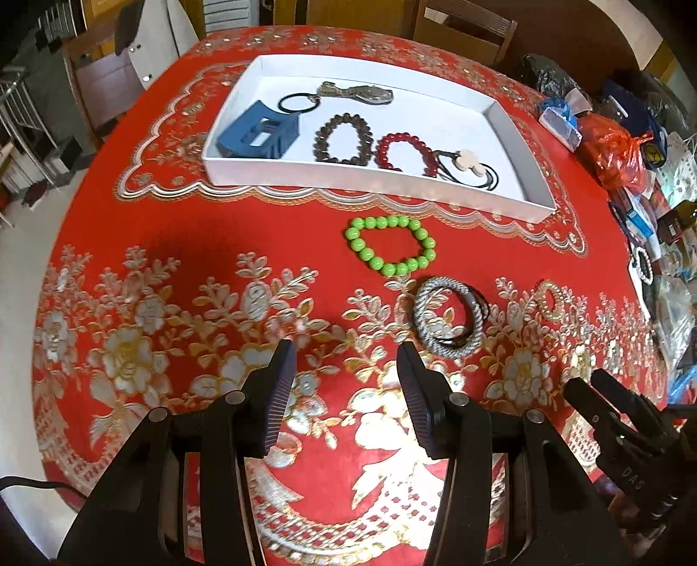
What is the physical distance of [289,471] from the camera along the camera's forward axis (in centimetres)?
13.5

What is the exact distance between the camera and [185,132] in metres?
0.21

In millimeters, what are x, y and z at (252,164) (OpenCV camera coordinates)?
(-67, -87, 172)

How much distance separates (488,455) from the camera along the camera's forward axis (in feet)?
0.17

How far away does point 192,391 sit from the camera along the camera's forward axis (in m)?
0.14

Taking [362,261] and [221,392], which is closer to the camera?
[221,392]

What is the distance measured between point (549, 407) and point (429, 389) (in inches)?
7.70

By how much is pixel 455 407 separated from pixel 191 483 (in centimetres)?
17.1

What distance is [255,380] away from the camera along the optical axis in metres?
0.09

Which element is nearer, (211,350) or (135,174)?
(211,350)

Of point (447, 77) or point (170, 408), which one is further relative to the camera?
point (447, 77)

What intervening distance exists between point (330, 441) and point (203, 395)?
0.09 metres

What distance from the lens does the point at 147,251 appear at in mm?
167

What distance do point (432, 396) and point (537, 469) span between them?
44mm

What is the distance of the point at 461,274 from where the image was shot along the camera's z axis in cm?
20.0

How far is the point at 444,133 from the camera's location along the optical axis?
26.0cm

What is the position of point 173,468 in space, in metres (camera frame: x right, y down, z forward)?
(-0.048, 0.051, 0.050)

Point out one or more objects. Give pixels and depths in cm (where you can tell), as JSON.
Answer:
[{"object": "braided bangle", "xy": [449, 318]}, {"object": "tray", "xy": [349, 172], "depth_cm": 18.6}, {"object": "table", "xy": [174, 244], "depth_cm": 17.2}]
